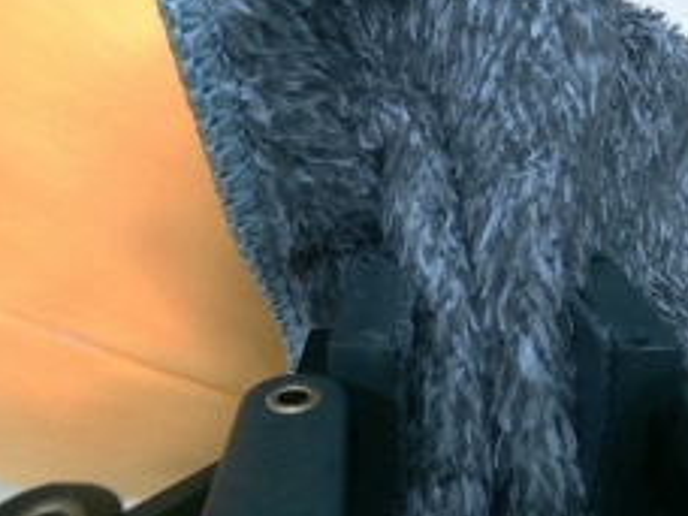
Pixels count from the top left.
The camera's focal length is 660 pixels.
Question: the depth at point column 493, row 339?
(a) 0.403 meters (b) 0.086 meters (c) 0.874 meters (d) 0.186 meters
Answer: (b) 0.086 meters

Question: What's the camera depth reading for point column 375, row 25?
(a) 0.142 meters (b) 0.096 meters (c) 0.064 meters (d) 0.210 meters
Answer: (b) 0.096 meters

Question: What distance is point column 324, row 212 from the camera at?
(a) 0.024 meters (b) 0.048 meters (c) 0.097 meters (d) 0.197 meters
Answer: (c) 0.097 meters

